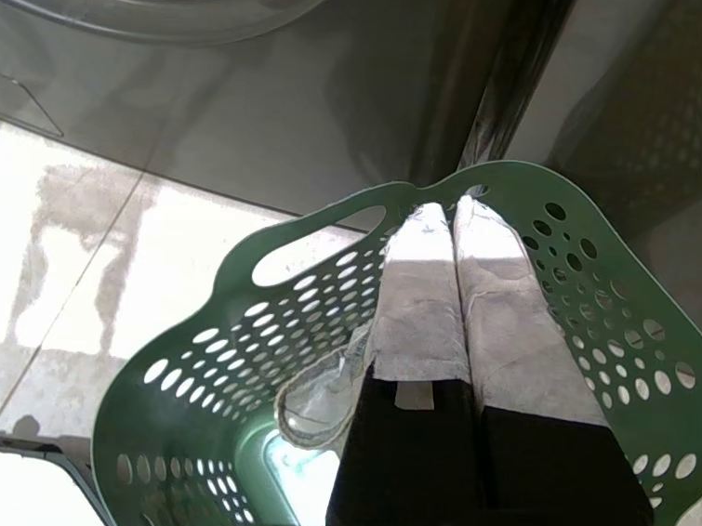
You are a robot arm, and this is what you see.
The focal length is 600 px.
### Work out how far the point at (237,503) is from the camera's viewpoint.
around 58.3 cm

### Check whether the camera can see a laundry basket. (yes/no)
yes

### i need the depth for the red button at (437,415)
no red button visible

